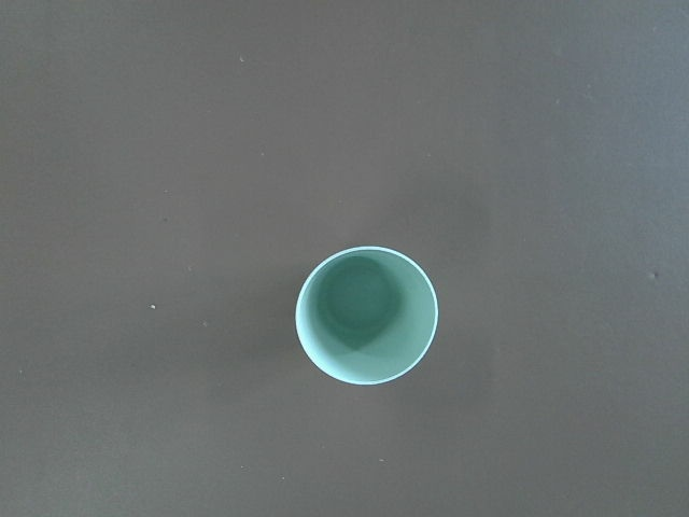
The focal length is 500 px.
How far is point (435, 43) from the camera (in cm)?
34.5
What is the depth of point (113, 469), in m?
0.349
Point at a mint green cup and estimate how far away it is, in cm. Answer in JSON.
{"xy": [367, 304], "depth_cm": 34.9}
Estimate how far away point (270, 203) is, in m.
0.345
